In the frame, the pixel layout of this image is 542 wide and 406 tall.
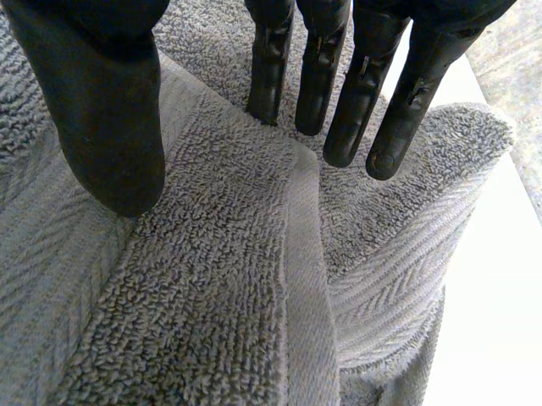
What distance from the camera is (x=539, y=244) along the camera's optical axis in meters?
0.413

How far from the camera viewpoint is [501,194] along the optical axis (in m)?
0.393

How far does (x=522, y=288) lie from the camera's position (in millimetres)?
331

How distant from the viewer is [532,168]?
45.0 cm

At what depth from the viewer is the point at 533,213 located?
17.29 inches

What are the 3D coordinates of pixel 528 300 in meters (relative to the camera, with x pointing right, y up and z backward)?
(0.260, -0.100, -0.329)

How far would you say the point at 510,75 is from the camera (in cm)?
46.7

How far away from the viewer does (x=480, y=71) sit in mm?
494

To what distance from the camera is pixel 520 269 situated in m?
0.346

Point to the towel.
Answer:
[211, 296]

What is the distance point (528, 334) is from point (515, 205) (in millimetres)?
173

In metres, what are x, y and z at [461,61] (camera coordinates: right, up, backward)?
(0.288, 0.207, -0.491)
